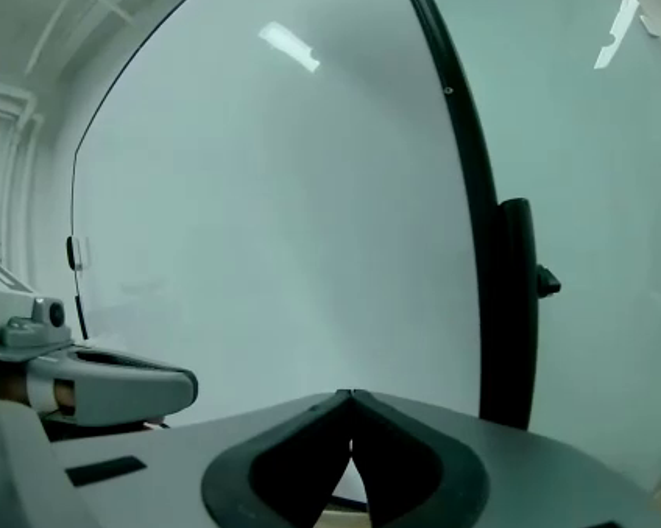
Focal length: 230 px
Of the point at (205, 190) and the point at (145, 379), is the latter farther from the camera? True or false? False.
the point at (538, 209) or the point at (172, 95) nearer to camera The point at (172, 95).
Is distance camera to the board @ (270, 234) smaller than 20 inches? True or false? True.
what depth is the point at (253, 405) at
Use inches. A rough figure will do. 12 inches.
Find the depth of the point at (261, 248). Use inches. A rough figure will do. 11 inches.
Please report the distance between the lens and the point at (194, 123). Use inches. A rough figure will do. 12 inches.
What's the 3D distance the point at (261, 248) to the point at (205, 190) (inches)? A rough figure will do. 5 inches.
